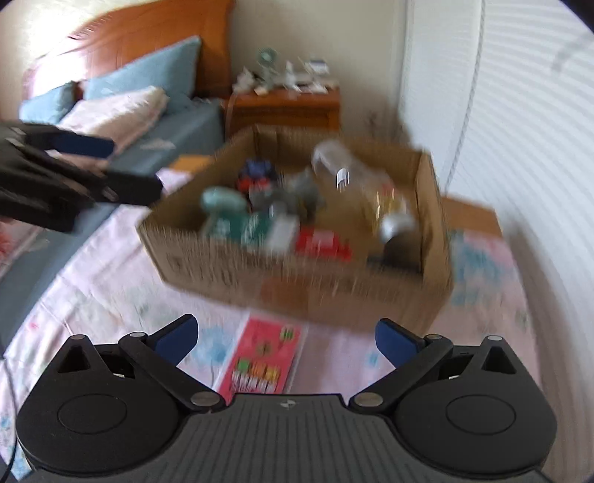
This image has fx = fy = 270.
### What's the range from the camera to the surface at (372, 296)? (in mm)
177

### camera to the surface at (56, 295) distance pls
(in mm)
258

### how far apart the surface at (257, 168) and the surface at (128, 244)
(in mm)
190

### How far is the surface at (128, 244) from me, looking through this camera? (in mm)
315

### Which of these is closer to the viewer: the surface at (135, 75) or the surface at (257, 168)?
surface at (257, 168)

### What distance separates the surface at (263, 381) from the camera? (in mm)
191

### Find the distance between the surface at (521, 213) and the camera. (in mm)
354

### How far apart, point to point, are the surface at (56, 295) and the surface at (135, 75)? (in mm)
1155

